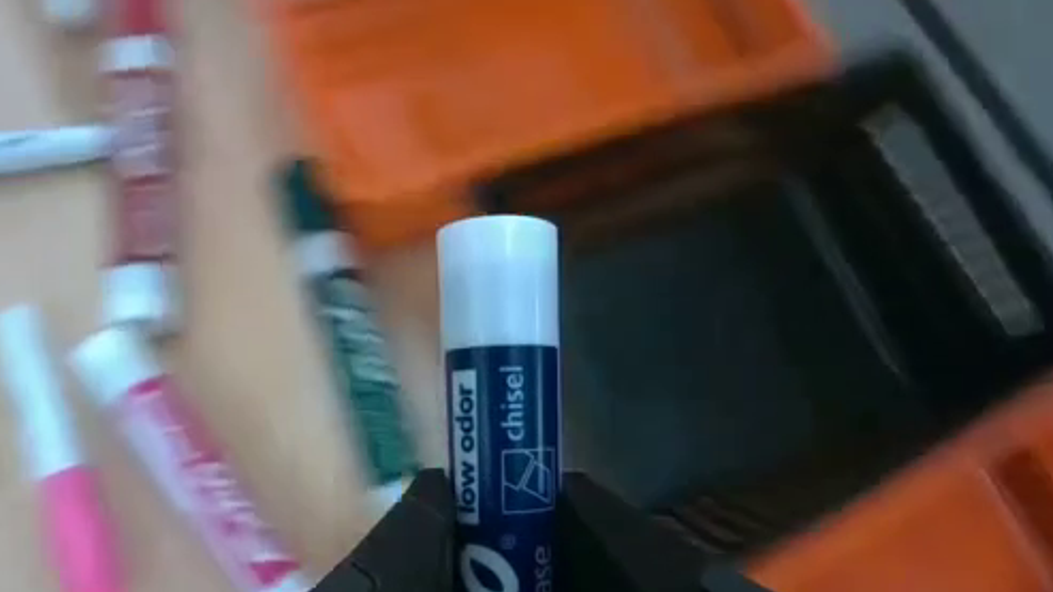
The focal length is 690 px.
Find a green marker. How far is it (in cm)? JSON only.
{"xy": [366, 375], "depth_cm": 19.4}
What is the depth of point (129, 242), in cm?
19.2
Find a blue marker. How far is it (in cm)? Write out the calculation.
Position in the image: (500, 248)
Endpoints: (453, 488), (557, 486)
Span in the image = √((557 - 453)² + (488 - 486)²) = 104 px
Physical span ≈ 1.4 cm
Depth = focal length · physical span / span in the image = 690 · 1.4 / 104 = 9.3 cm
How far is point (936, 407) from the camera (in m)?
0.23
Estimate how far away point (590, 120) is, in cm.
18.0
